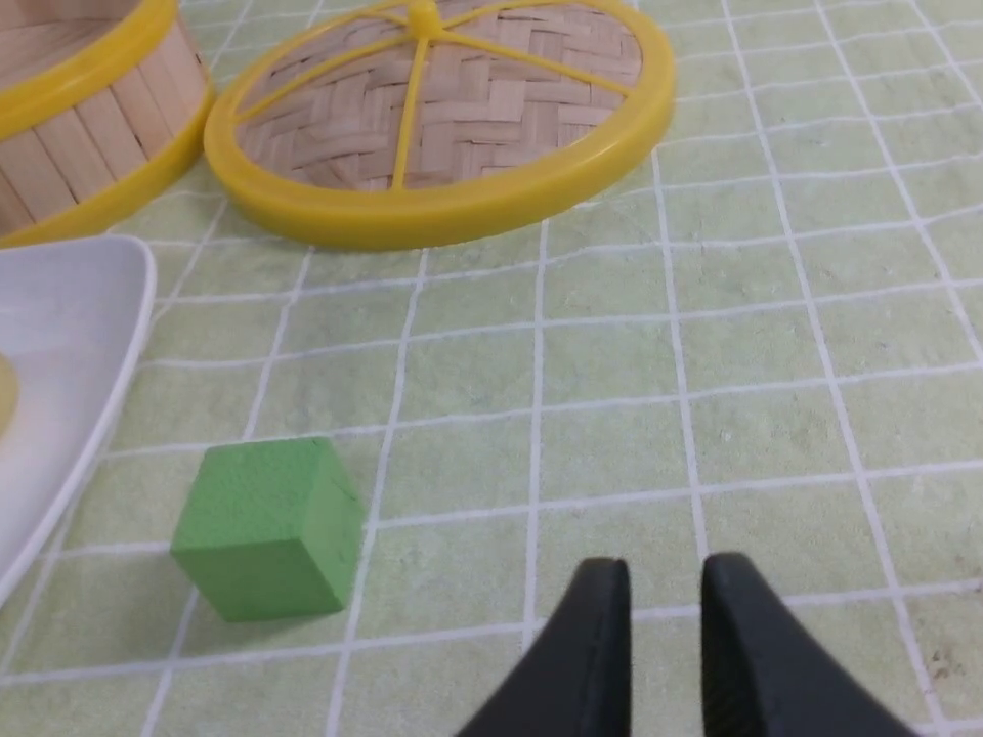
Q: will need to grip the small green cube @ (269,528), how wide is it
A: A gripper closing on the small green cube @ (269,528) needs an opening of about 5.1 centimeters.
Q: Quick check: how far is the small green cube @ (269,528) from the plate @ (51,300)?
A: The small green cube @ (269,528) and the plate @ (51,300) sit about 19.3 centimeters from each other.
